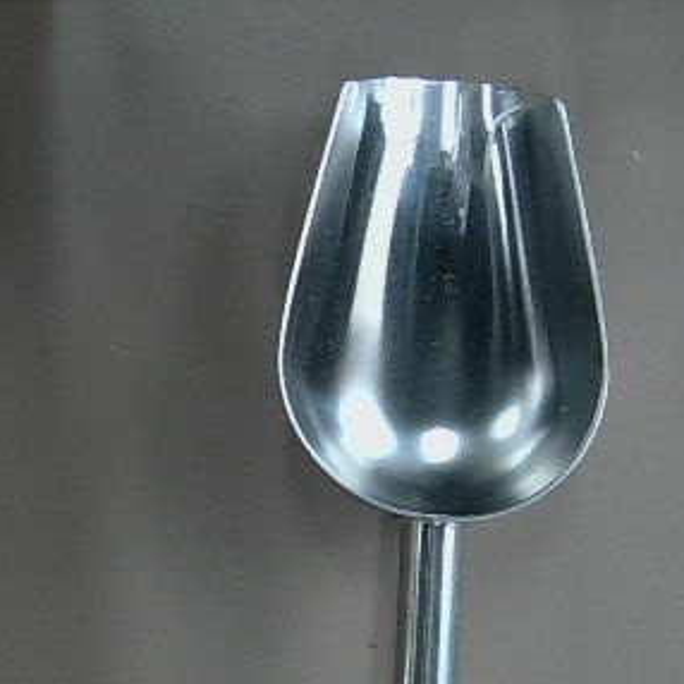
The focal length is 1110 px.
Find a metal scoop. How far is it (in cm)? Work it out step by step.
Position in the image: (443, 297)
Edges: (316, 465), (577, 465)
Apparent span = 577 - 316 = 261 px
True span ~ 7.6 cm
Distance from the camera = focal length * true span / apparent span = 1110 * 7.6 / 261 = 32.3 cm
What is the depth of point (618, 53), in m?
0.36
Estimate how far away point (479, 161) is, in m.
0.35
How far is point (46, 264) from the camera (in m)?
0.36
